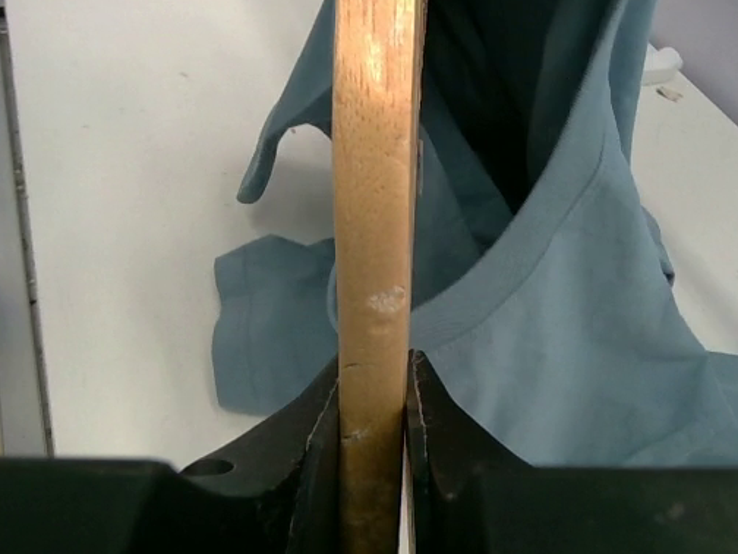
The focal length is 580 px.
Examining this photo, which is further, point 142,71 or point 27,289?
point 142,71

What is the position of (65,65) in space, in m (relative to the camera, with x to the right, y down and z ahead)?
(-0.265, -0.185, 0.523)

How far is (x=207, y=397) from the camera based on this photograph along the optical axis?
349mm

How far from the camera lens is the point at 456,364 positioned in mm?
334

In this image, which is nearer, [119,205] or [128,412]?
[128,412]

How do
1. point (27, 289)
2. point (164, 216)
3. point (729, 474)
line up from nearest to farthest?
point (729, 474) < point (27, 289) < point (164, 216)

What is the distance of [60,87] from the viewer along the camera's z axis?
1.655 ft

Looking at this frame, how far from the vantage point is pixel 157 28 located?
0.575 m

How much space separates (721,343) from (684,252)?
0.306 ft

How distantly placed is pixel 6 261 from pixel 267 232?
6.90 inches

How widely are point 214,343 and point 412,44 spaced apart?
0.297 m

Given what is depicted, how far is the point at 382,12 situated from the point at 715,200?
568mm

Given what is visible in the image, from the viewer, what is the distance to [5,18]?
58.3 cm

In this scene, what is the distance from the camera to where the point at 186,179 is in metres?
0.457

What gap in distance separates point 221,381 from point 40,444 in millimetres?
103

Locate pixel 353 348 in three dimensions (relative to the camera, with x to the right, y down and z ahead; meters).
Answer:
(-0.002, 0.012, 0.094)

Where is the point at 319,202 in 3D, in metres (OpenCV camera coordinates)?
(-0.038, -0.058, 0.462)

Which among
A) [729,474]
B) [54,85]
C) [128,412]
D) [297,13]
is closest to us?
[729,474]

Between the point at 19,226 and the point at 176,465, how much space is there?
0.227 meters

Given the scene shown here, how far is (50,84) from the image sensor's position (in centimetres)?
50.4

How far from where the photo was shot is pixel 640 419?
1.139ft

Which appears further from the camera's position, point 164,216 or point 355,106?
point 164,216

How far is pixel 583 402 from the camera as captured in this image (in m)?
0.345
